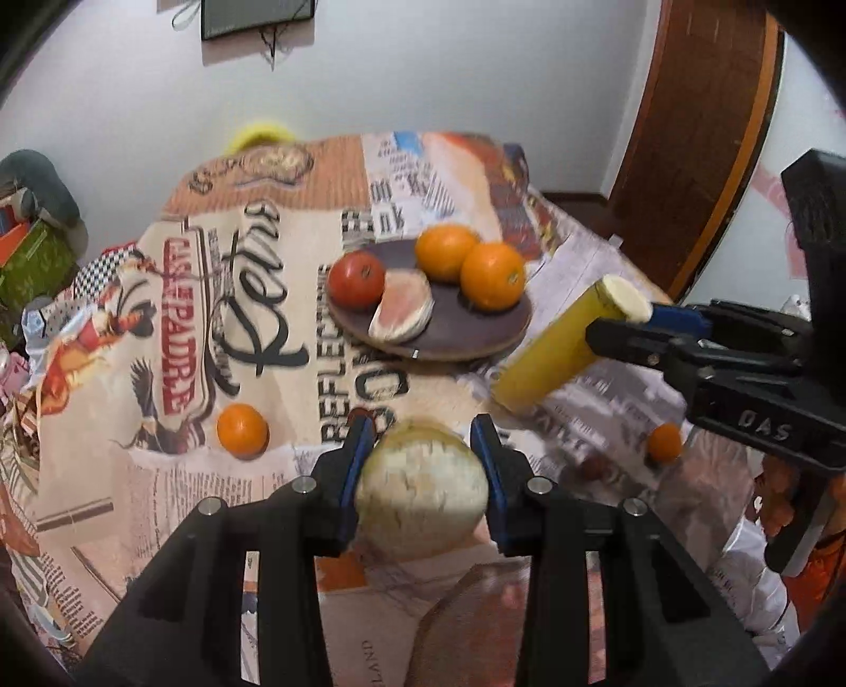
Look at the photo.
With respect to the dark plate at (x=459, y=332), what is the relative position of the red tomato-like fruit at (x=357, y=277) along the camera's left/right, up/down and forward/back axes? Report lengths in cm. 8.4 left; 4.3 up; 2.9 back
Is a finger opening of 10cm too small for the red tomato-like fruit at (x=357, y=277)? no
